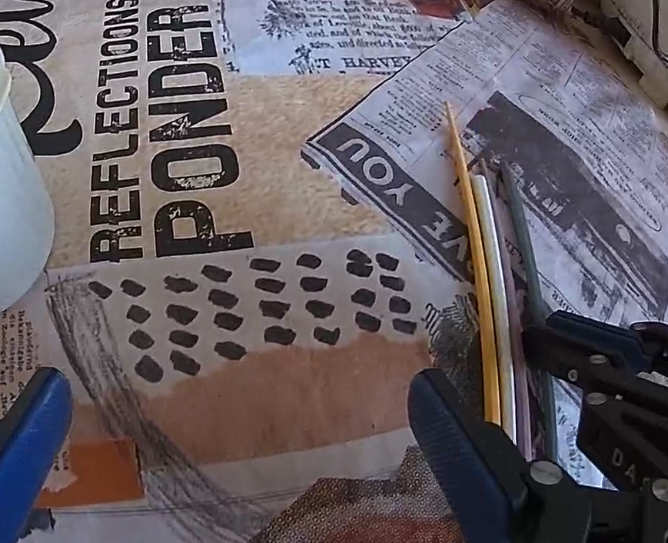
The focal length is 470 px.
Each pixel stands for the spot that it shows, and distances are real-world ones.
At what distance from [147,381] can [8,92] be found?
11.4cm

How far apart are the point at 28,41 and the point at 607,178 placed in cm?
39.6

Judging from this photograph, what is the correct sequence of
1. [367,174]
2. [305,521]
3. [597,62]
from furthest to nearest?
[597,62] > [367,174] > [305,521]

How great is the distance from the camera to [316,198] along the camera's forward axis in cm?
22.0

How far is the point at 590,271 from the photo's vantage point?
23.9cm

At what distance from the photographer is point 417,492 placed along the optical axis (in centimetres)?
16.9

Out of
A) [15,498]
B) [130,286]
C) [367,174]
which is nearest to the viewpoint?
[15,498]

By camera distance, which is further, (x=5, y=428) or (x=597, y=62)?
(x=597, y=62)

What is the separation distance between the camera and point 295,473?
0.163 metres

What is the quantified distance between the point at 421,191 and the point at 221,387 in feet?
0.447

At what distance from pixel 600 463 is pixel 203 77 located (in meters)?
0.259

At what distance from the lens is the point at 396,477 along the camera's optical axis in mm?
170

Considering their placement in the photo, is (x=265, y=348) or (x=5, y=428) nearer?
(x=5, y=428)

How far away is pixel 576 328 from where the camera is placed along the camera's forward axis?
18.8cm

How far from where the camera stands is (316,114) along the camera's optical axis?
0.245 metres

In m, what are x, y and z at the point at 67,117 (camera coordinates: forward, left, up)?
(0.212, 0.139, 0.082)

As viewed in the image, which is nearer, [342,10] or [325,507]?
[325,507]

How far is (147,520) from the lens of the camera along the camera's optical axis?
0.142m

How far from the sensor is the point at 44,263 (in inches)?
6.72

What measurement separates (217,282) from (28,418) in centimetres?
11.2

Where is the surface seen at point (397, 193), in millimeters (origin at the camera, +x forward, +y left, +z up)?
(232, -32, 38)

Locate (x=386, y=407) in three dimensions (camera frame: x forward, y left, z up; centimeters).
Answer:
(18.2, -2.2, -5.3)

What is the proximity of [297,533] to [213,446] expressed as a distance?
0.045 meters
